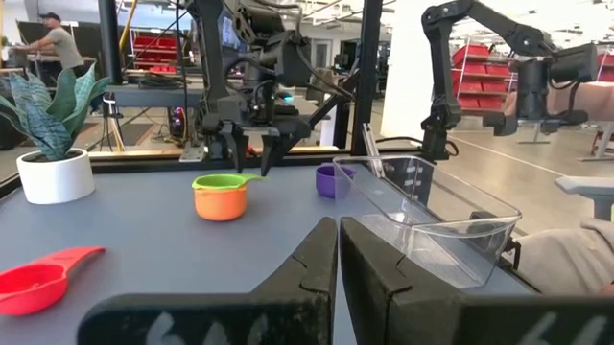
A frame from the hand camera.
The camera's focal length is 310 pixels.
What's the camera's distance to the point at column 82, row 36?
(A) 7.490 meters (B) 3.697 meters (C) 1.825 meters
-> (B)
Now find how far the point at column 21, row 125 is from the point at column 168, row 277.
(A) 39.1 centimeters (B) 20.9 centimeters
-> (A)
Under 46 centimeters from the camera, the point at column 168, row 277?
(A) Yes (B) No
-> (A)
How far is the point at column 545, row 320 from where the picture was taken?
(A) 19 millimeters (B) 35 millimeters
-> (B)
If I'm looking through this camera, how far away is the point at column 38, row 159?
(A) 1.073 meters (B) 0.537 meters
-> (B)
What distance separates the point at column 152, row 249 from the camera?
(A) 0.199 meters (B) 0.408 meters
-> (B)
